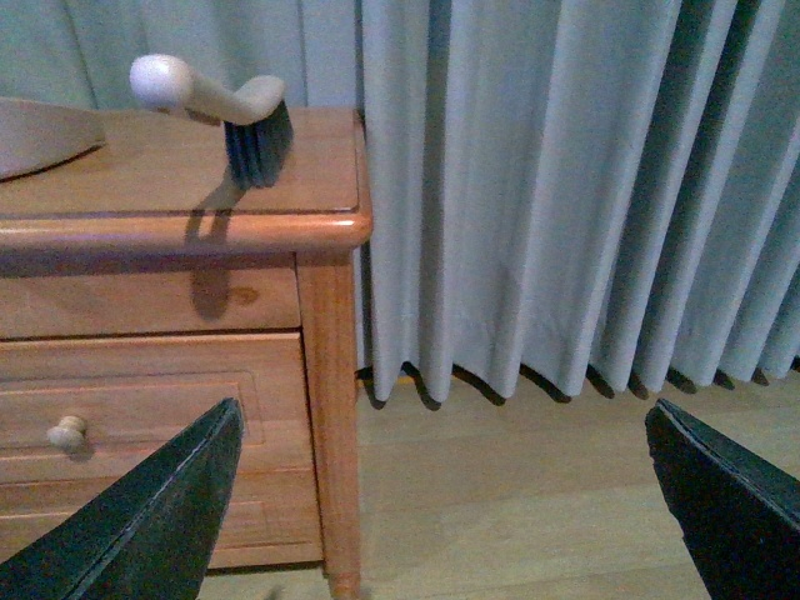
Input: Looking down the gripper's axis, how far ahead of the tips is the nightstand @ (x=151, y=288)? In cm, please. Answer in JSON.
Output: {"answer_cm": 24}
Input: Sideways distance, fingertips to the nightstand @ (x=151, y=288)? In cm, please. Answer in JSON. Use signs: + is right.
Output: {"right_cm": -19}
